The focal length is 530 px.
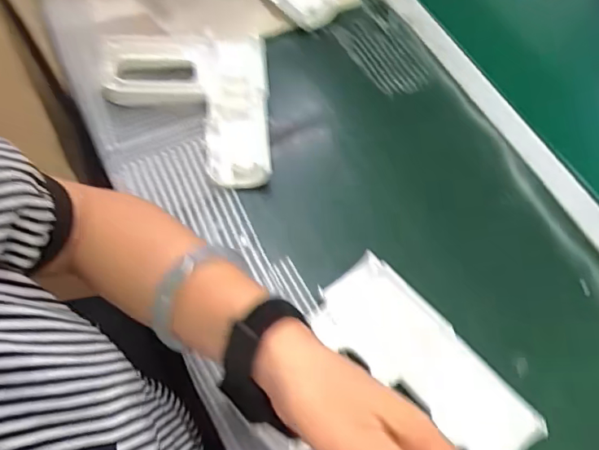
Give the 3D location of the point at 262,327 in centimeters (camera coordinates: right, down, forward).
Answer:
(-2.0, 5.5, 28.9)

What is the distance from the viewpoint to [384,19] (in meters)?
0.701

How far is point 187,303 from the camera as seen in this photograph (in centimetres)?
32.9

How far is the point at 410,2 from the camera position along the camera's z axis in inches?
29.13

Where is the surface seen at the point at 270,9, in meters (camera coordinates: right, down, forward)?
(-0.038, -0.285, 0.705)

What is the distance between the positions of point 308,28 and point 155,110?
224mm

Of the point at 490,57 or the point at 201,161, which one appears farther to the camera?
the point at 490,57

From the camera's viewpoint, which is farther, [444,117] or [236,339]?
[444,117]

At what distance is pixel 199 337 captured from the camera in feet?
1.065

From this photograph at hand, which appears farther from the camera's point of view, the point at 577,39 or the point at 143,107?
the point at 577,39

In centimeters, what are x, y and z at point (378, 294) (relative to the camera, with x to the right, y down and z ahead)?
(7.4, 6.5, 49.9)

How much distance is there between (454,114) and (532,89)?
36.61 inches

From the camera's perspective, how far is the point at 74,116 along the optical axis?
1.959 ft

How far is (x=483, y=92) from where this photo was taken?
2.153 ft

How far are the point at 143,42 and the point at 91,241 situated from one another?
360 mm

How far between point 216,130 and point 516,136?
1.115 ft

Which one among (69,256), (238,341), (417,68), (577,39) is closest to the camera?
(238,341)

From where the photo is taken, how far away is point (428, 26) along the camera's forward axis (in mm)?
721

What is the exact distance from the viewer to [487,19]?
1297 mm

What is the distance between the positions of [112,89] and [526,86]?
3.762 feet

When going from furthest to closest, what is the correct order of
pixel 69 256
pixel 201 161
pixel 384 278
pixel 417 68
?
pixel 417 68 > pixel 201 161 > pixel 384 278 > pixel 69 256

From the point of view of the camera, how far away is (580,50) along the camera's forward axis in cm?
124.0

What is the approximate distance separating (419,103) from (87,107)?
1.243 ft
